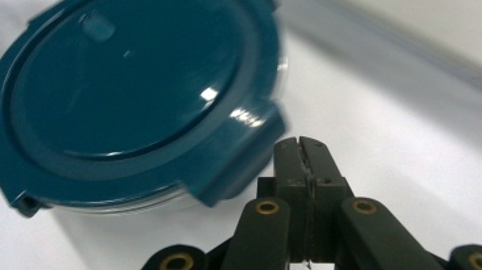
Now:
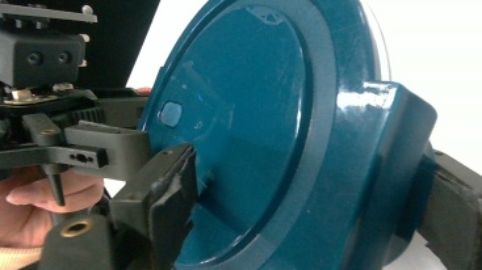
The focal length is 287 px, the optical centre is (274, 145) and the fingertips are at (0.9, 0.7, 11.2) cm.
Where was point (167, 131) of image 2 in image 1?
[84, 42]
